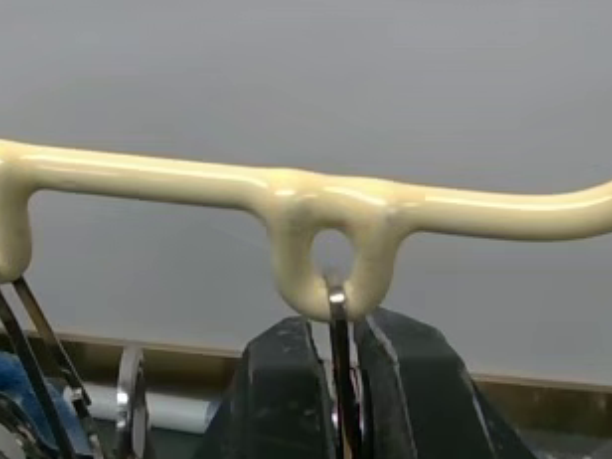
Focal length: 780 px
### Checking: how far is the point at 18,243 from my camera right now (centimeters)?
About 10.7 cm.

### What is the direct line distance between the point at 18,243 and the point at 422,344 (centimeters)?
About 5.8 cm.

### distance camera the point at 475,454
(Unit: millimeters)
About 69 mm.

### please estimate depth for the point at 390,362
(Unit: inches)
About 3.2 in.

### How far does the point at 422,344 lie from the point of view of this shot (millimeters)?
About 85 mm.

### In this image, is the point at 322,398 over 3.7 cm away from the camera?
Yes.

